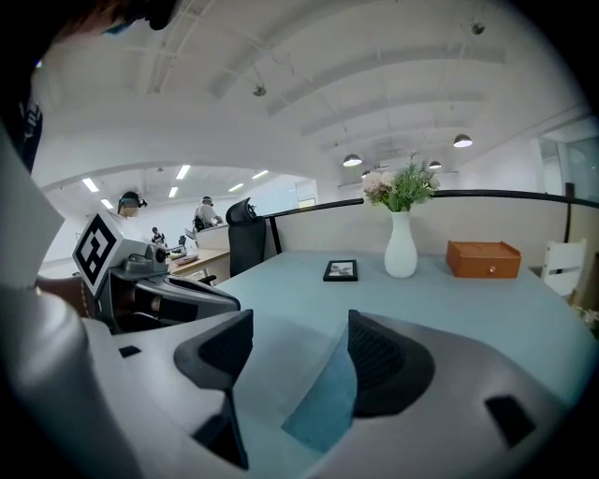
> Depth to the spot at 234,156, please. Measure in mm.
Roughly 2323 mm from the viewpoint.
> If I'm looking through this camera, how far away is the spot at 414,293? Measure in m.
Looks like 0.295 m.
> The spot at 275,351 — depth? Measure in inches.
That's 8.9 in.
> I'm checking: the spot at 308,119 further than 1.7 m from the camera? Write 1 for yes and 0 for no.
1
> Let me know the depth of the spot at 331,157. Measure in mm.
The spot at 331,157 sits about 4667 mm away.
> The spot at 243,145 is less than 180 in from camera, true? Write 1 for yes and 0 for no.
1
